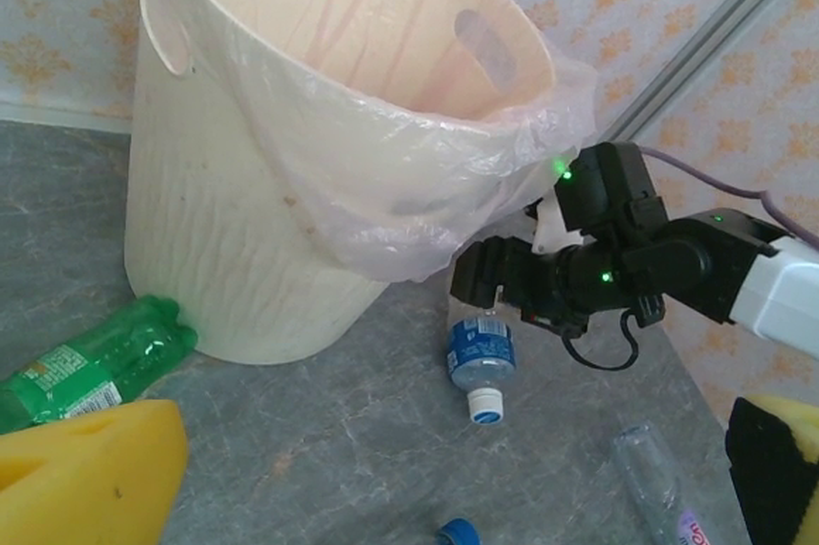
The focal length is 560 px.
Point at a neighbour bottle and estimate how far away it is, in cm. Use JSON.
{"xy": [657, 483], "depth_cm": 55.3}
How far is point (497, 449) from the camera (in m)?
0.522
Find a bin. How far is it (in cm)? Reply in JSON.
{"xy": [349, 99], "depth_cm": 24.3}
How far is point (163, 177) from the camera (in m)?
0.333
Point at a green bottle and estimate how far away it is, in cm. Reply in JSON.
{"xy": [105, 367], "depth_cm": 35.0}
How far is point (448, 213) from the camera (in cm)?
29.1
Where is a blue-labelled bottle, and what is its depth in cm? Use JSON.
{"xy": [482, 352], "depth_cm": 51.5}
